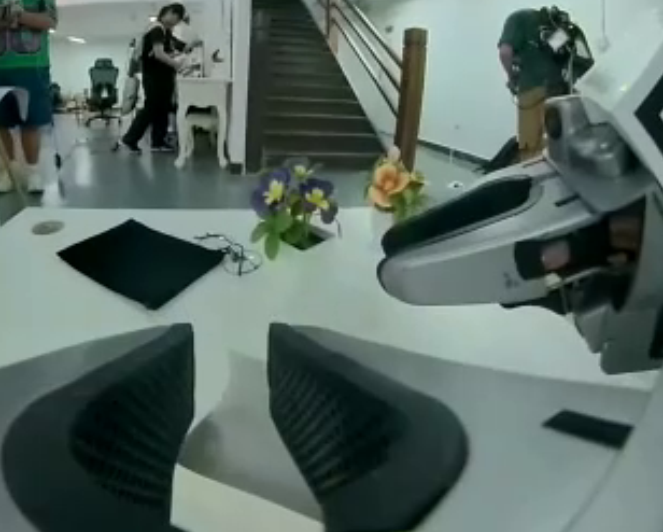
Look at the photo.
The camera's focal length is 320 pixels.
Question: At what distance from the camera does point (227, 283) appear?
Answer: 0.394 metres.

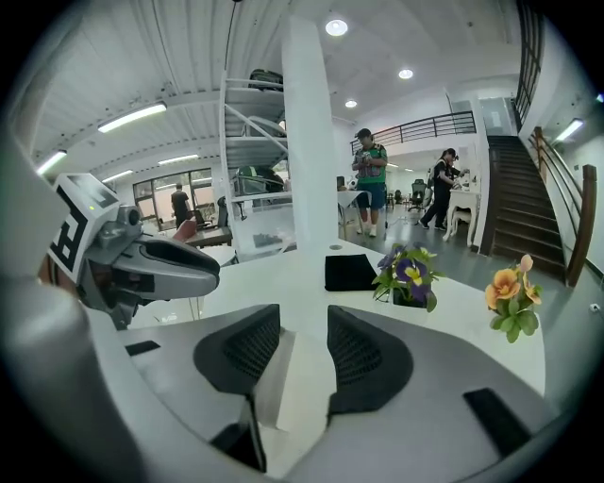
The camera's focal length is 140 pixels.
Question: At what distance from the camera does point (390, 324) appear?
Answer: 0.062 metres.

